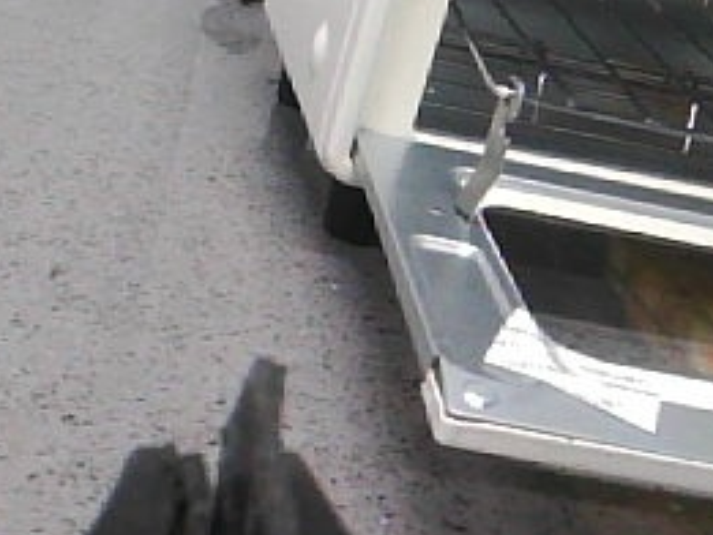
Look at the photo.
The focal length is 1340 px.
Looking at the spot at pixel (271, 140) and the spot at pixel (646, 479), the camera sits closer to the spot at pixel (646, 479).
Looking at the spot at pixel (394, 410) and the spot at pixel (200, 178), the camera sits closer to the spot at pixel (394, 410).
Looking at the spot at pixel (348, 146) and the spot at pixel (178, 372), the camera sits closer to the spot at pixel (178, 372).
Looking through the camera, the spot at pixel (378, 326) is about 386 mm away.
The distance of the spot at pixel (178, 372) from the spot at pixel (394, 410) is about 56 mm.
